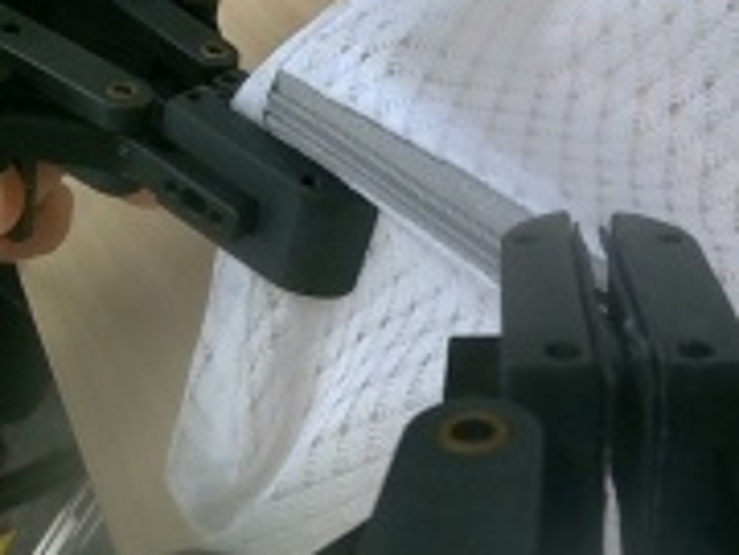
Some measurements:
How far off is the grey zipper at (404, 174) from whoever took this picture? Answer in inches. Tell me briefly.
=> About 5.2 inches from the camera.
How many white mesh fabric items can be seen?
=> There is one white mesh fabric item.
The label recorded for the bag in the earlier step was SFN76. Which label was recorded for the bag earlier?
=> SFN76
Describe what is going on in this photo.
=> Black mechanical grippers are positioned around a white mesh fabric item with a grey strip along it that looks like a zipper. The fabric rests on a light wood-coloured surface, and part of a person's hand shows at the left edge.
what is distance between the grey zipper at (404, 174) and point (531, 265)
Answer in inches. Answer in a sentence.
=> They're about 1.7 inches apart.
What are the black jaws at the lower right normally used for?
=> They are normally used for gripping and holding objects.
